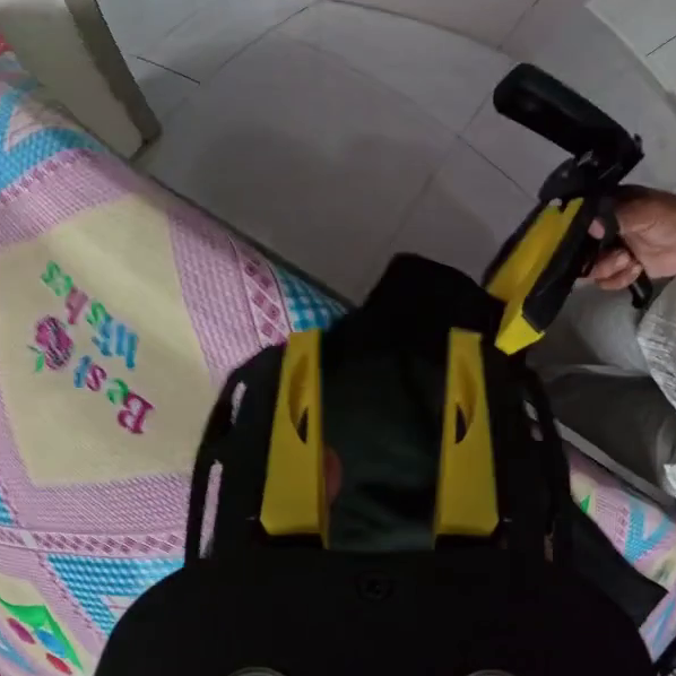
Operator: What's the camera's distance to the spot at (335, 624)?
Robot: about 0.040 metres
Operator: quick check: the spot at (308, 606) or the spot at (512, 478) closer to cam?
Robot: the spot at (308, 606)
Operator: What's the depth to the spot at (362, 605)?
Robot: about 0.042 metres
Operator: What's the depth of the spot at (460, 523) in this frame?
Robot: about 0.059 metres
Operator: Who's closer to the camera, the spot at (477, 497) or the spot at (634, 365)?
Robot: the spot at (477, 497)
